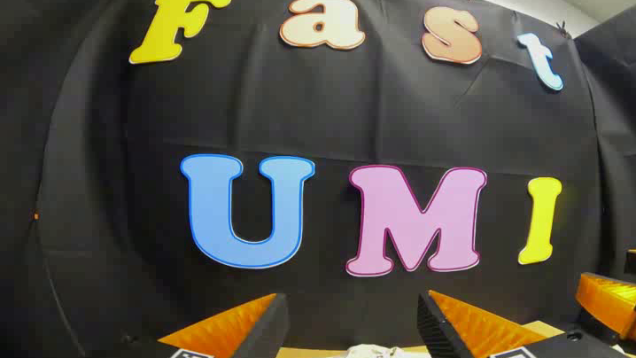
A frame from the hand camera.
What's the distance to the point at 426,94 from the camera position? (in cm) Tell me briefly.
I'd say 69 cm.
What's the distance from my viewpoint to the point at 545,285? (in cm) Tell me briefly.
64 cm or so.
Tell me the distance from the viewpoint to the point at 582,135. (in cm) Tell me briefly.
Approximately 67 cm.
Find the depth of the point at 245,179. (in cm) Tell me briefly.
Maybe 67 cm.
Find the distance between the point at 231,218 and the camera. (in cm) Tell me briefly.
Approximately 67 cm.
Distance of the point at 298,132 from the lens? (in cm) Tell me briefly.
Estimated at 68 cm.
